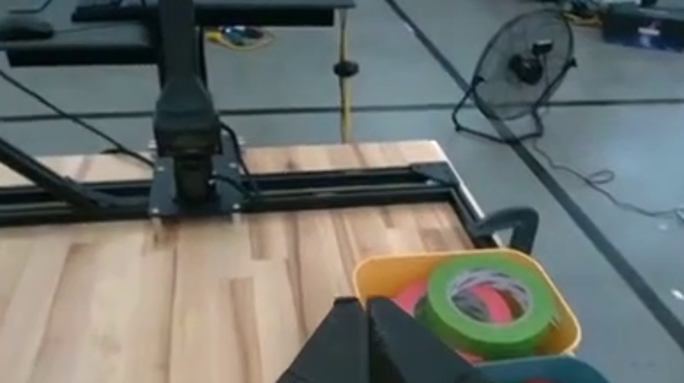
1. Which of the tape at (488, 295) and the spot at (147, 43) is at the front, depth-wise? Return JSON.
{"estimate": "tape at (488, 295)"}
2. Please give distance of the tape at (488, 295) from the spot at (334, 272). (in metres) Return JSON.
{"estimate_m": 0.20}
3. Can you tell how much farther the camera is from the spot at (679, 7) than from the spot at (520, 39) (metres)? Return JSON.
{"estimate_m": 1.81}
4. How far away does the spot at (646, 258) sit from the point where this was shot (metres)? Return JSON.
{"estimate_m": 2.17}
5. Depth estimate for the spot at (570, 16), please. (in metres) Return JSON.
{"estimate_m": 4.64}
